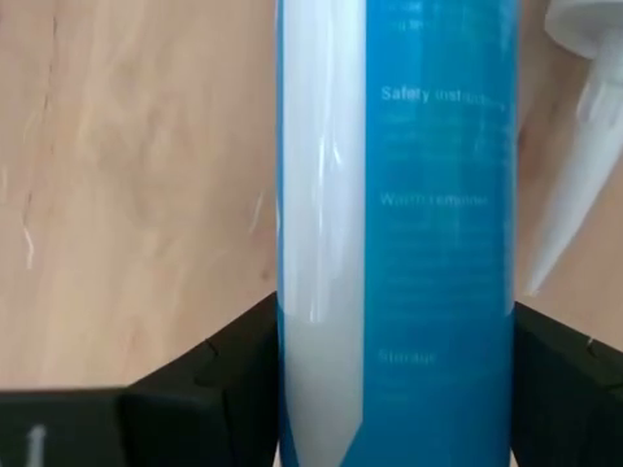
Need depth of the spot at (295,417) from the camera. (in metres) Somewhere near 0.075 metres.
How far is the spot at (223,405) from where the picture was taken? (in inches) 2.3 inches from the camera.
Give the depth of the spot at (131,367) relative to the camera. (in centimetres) It's 16.7 centimetres away.
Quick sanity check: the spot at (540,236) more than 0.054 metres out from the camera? yes
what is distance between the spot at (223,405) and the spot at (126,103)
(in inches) About 4.6 inches.
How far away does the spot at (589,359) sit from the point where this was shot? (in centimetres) 6.3 centimetres or so.
